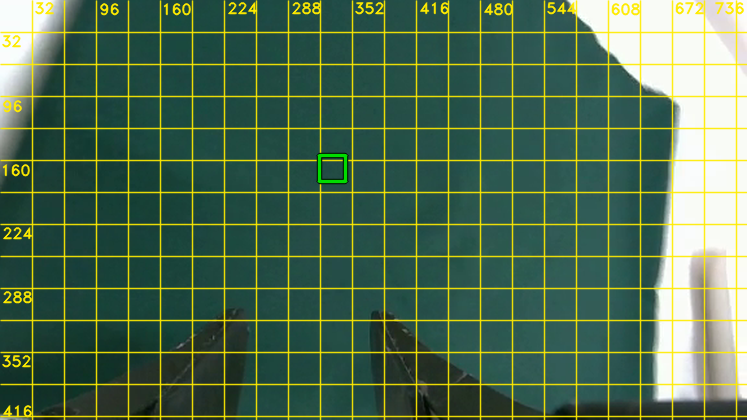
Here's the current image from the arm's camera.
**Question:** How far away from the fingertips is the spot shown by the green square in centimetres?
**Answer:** 11.9 cm.

